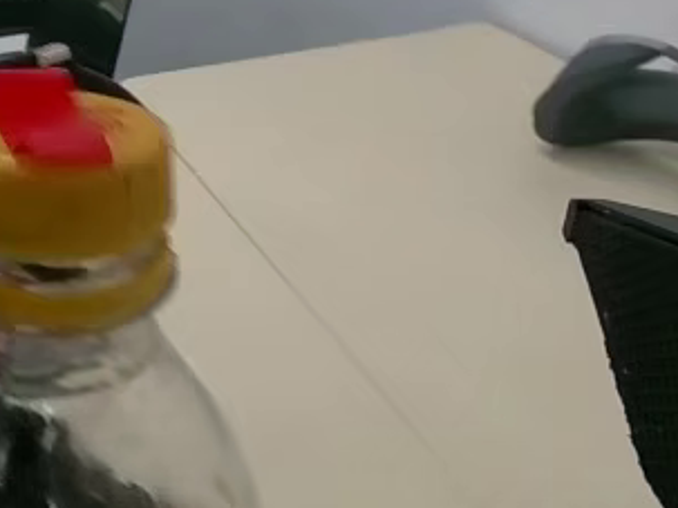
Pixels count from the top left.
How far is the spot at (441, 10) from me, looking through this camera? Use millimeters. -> 888 mm
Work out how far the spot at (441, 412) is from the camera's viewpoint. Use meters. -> 0.422 m
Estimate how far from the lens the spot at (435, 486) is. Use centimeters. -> 38.8 cm
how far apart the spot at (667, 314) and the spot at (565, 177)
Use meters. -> 0.529 m
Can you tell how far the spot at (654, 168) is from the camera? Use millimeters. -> 619 mm
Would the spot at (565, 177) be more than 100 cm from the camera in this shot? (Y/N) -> N
